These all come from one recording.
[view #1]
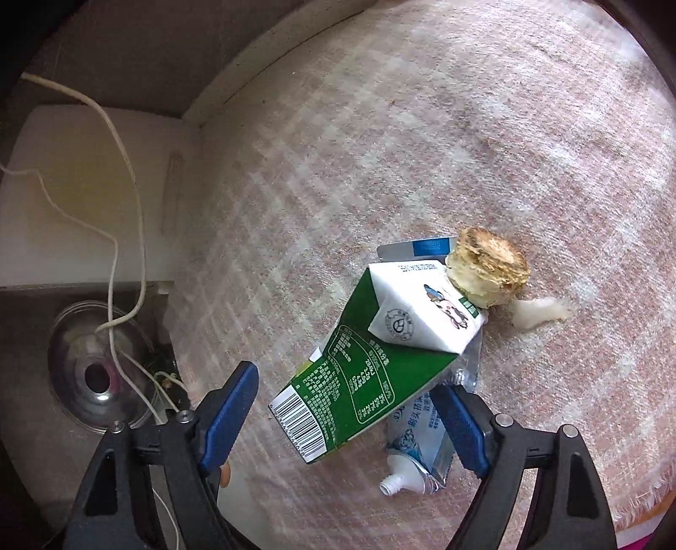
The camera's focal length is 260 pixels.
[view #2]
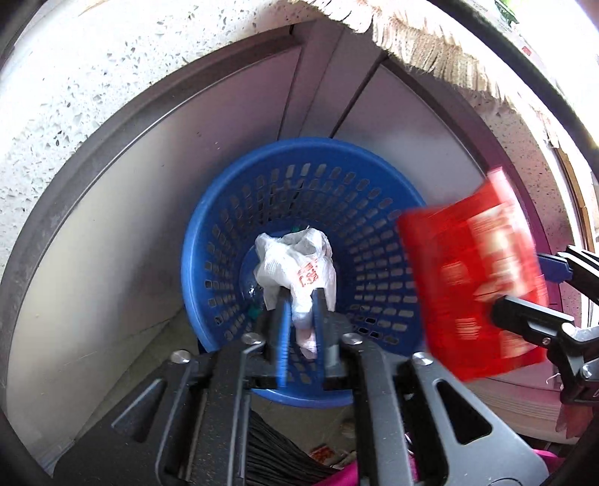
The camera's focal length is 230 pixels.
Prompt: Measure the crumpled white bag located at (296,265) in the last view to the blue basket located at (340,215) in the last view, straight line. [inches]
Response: 8.8 inches

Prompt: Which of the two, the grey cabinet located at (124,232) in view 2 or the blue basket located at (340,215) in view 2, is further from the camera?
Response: The blue basket

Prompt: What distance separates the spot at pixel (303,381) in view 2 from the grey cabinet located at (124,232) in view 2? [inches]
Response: 8.0 inches

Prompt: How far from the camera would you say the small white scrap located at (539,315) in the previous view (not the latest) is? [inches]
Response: 3.9 inches

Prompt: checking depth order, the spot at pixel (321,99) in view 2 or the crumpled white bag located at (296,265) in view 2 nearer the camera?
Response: The crumpled white bag located at (296,265) in view 2

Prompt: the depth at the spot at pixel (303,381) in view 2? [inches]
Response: 7.4 inches

